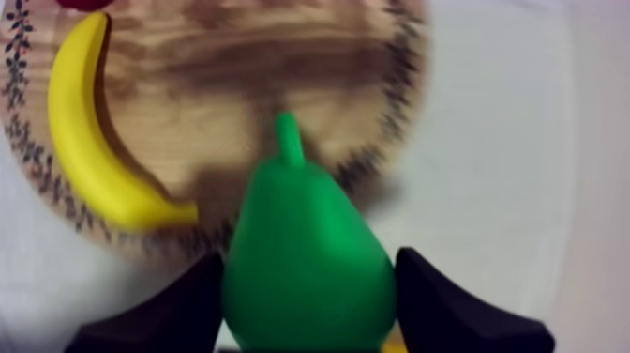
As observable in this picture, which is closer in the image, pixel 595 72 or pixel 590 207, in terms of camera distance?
pixel 595 72

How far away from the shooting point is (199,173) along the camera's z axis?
0.218 m

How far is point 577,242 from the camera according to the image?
32.0 cm

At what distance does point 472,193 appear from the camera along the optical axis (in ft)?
0.921

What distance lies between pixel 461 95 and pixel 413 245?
122 millimetres

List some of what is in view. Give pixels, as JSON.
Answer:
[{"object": "pear", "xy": [305, 258]}]

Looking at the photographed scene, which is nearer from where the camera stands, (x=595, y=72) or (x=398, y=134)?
(x=398, y=134)

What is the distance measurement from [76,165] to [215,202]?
90 mm

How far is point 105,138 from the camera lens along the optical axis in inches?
7.83

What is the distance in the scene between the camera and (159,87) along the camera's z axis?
20.3 cm

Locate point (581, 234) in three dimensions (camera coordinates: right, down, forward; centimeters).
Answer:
(27.2, 6.0, 31.4)

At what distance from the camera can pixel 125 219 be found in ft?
0.596

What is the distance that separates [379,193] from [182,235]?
137 mm

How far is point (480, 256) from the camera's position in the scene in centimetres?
29.7

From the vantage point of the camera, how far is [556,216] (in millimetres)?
313

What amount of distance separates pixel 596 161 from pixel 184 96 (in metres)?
0.371

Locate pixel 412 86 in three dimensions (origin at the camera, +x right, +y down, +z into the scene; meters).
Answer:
(0.058, -0.061, 0.234)

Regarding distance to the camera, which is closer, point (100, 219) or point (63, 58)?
point (63, 58)
